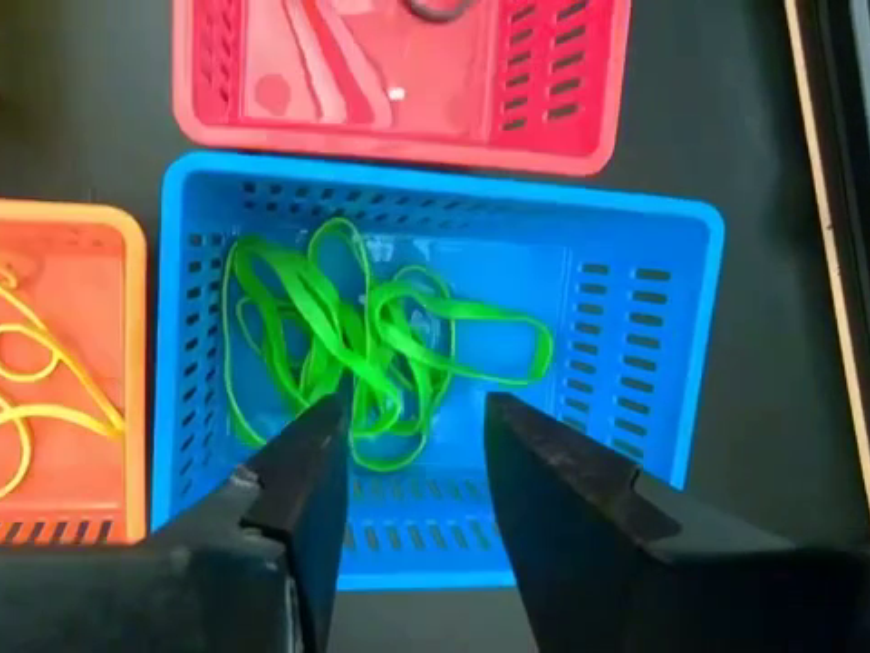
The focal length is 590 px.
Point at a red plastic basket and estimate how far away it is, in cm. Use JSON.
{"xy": [339, 78], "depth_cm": 19.4}
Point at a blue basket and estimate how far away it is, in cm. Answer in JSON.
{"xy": [597, 260], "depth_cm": 20.6}
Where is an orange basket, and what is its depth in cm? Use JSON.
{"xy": [82, 229], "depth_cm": 14.3}
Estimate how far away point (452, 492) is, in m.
0.207
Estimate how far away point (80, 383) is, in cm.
19.2
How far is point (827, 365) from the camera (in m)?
0.248
